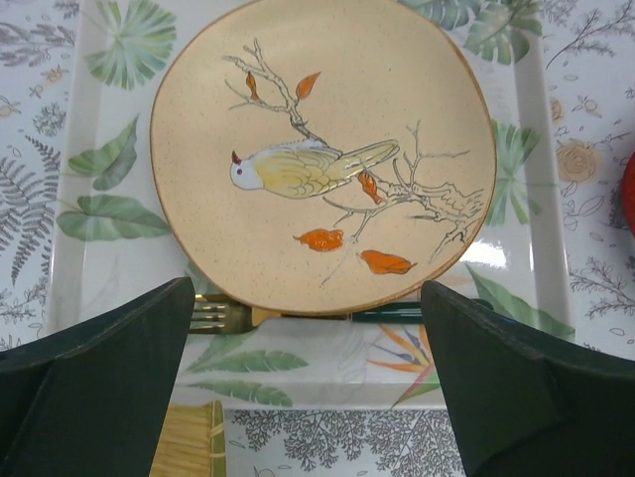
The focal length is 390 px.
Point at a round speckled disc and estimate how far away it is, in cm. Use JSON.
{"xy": [322, 139], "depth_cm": 24.3}
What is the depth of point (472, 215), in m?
0.220
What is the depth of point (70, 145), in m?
0.251
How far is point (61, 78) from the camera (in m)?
0.272
